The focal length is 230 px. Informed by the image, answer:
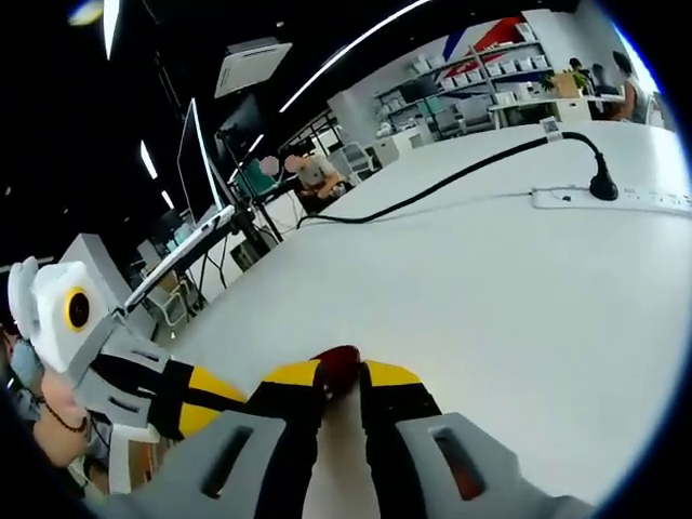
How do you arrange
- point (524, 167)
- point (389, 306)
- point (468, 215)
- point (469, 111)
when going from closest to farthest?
1. point (389, 306)
2. point (468, 215)
3. point (524, 167)
4. point (469, 111)

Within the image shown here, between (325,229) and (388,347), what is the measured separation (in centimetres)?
29.1

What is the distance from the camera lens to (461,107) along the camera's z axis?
328.8cm

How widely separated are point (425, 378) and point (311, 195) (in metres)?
2.139

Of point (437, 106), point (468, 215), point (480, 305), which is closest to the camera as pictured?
point (480, 305)

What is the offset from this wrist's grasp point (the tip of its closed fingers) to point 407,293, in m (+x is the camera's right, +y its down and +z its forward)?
(0.035, -0.030, 0.032)

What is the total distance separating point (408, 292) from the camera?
160 mm

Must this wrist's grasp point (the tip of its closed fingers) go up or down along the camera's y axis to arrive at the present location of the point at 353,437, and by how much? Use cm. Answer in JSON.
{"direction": "down", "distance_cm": 3.1}

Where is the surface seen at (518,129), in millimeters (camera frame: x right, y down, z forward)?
(506, -375, 429)

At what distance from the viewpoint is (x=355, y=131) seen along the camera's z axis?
4.947 meters

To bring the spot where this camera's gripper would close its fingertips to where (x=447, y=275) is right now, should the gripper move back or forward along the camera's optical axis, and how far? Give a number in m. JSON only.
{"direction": "forward", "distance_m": 0.026}

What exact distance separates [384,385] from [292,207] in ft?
6.121

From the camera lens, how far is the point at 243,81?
84.78 inches

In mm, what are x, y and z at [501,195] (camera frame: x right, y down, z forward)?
(177, -71, 203)

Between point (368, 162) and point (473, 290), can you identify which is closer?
point (473, 290)

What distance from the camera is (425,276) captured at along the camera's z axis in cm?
16.6

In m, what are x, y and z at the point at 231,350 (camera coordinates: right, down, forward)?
(-0.115, 0.095, 0.203)

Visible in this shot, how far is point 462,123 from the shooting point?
2.789 m

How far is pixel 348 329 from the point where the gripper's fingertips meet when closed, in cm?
3.2

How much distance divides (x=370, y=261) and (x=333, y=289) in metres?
0.046

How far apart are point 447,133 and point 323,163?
2.535 metres

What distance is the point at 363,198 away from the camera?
45.6 centimetres

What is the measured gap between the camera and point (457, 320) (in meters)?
0.117

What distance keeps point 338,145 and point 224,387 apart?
5.939m

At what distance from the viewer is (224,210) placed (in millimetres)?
349

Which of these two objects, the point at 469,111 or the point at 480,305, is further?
the point at 469,111

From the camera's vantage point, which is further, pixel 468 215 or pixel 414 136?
pixel 414 136
